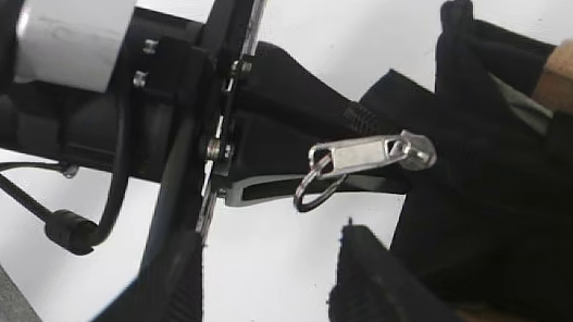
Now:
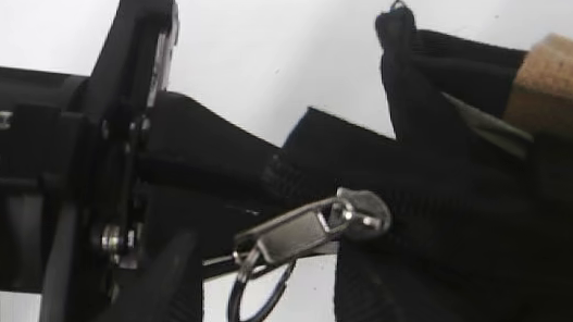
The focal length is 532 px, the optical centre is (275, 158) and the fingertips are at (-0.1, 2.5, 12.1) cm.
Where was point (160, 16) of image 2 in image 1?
out of view
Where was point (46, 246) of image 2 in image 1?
[169, 145]
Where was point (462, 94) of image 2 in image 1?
[501, 73]
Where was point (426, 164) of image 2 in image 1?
[467, 120]
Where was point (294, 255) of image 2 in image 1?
[357, 173]
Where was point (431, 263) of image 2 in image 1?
[459, 192]
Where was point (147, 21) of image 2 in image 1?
out of view
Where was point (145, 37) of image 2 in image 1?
out of view
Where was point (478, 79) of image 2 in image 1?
[517, 60]
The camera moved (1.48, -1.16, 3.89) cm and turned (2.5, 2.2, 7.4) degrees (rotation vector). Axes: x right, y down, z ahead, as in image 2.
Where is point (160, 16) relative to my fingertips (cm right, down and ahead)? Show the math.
In image 1: out of view, so can't triangulate
Depth ≈ 16.8 cm
Right of the camera = (x − centre x) × depth / focal length = (160 − 275) × 16.8 / 532 = -3.6 cm
Down from the camera = (y − centre y) × depth / focal length = (16 − 158) × 16.8 / 532 = -4.5 cm
From the fingertips = (right, down, depth) − fingertips = (-3.6, -4.5, 16.8) − (-0.1, 2.5, 12.1) = (-3.5, -7.0, 4.7) cm
Between the fingers? no
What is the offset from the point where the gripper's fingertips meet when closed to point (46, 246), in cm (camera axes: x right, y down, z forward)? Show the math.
In image 1: (169, 145)
Lens distortion: small
With the camera's turn undone = (169, 145) rotated by (-2.5, -2.2, -7.4) degrees = (148, 183)
Shift in x = 148 − 46 = 102 px
Pixels from centre = 148 − 275 = -127 px
Depth = (focal length × move right − pixels from centre × move ahead) / shift = (532 × 1.48 − (-127) × 3.89) / 102 = (787.36 − (-494.03)) / 102 = 1281.39 / 102 = 12.6 cm
Right of the camera = (x − centre x) × depth / focal length = (46 − 275) × 12.6 / 532 = -5.4 cm
Down from the camera = (y − centre y) × depth / focal length = (246 − 158) × 12.6 / 532 = 2.1 cm
From the fingertips = (right, down, depth) − fingertips = (-5.4, 2.1, 12.6) − (-0.1, 2.5, 12.1) = (-5.3, -0.4, 0.5) cm
Between the fingers? no
